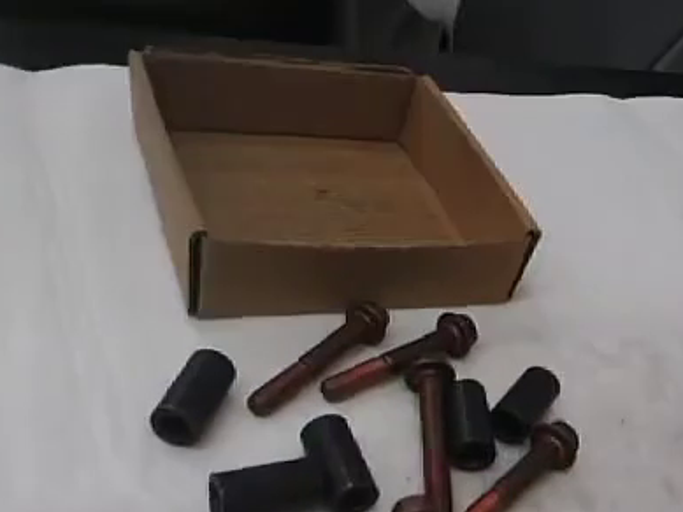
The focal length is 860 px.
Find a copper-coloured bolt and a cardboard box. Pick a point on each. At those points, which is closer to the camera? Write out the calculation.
Copper-coloured bolt: at (453, 337), depth ≈ 36.0 cm
Cardboard box: at (316, 184), depth ≈ 43.9 cm
Comparison: 36.0 < 43.9
Closer: copper-coloured bolt
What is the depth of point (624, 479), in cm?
34.2
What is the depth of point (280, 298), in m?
0.353
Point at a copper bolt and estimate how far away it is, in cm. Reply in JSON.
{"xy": [367, 320], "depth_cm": 35.4}
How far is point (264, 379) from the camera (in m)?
0.331
